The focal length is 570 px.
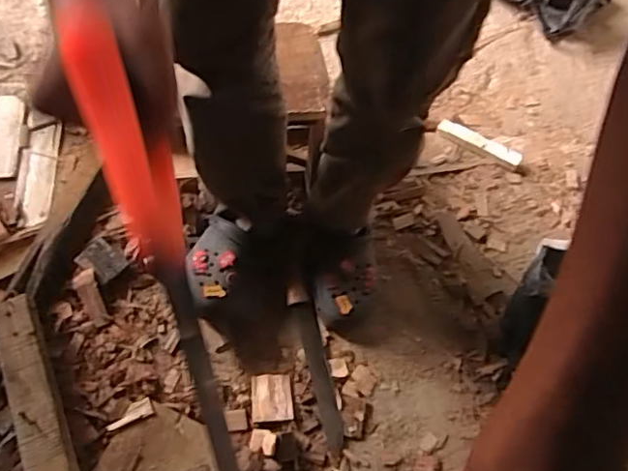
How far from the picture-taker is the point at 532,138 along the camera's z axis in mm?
1190

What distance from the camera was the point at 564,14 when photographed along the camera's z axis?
1.353 metres

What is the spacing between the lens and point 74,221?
37.67 inches

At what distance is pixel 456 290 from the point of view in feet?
3.176

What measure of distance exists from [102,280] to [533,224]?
765 mm

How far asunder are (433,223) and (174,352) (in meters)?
0.504

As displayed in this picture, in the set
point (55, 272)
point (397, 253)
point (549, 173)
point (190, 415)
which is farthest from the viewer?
point (549, 173)

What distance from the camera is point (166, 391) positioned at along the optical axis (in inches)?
33.65

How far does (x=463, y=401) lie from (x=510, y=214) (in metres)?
0.371

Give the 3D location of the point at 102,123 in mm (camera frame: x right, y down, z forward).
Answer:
(-90, -47, 238)

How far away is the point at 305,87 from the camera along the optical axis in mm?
912

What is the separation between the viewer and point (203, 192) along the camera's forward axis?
3.352 feet

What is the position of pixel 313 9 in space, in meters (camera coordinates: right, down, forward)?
(-0.005, -0.555, 1.428)

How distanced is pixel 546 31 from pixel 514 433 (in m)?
1.346

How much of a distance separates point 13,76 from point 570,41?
4.084 ft

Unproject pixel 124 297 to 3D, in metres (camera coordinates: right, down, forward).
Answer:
(-0.315, 0.104, 0.926)

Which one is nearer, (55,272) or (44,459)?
(44,459)

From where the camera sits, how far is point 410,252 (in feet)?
3.302

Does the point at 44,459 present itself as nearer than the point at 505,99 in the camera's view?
Yes

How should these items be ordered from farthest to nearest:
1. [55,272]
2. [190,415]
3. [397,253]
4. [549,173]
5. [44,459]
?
[549,173], [397,253], [55,272], [190,415], [44,459]

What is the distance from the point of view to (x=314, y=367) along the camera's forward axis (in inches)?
34.91

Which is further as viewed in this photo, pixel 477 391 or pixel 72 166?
pixel 72 166

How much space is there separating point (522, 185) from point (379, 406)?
0.516m
